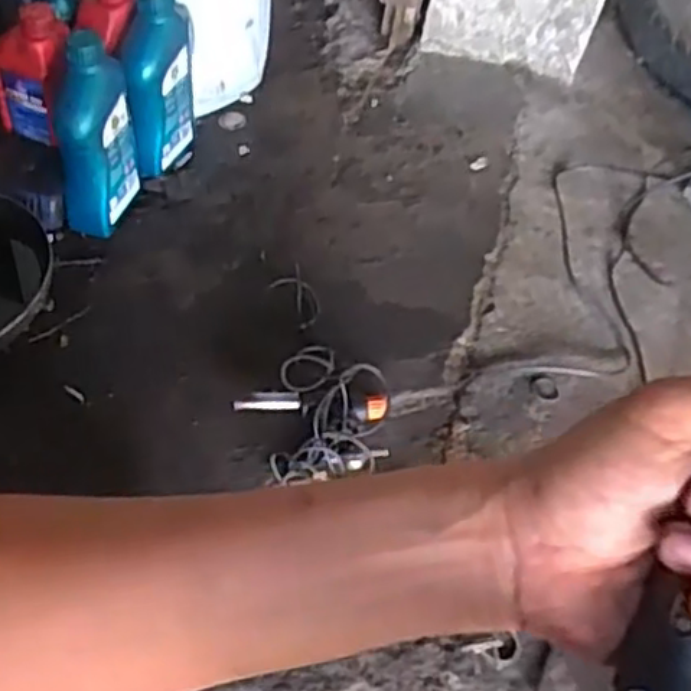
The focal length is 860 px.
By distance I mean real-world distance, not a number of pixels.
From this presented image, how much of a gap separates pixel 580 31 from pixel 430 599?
1030 millimetres

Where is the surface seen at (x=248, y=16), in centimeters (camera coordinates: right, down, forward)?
(-13.1, -44.0, 111.6)

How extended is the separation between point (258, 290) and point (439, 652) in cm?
40.7

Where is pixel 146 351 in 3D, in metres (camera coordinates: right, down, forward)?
(-0.220, 0.005, 0.920)

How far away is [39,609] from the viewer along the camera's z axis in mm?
350

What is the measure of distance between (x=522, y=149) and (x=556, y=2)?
20.0 cm

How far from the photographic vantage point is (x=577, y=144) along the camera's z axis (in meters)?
1.21

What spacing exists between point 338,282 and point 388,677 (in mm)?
430

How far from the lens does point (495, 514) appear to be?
34.2 cm

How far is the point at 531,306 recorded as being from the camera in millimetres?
1017

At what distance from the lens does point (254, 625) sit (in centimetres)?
35.5

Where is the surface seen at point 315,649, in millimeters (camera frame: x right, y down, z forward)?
(-16, 121, 364)

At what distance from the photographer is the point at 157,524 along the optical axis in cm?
36.7

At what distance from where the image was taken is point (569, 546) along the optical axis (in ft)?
1.08

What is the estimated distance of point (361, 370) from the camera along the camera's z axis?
85.0cm

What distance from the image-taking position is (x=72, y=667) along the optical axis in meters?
0.35
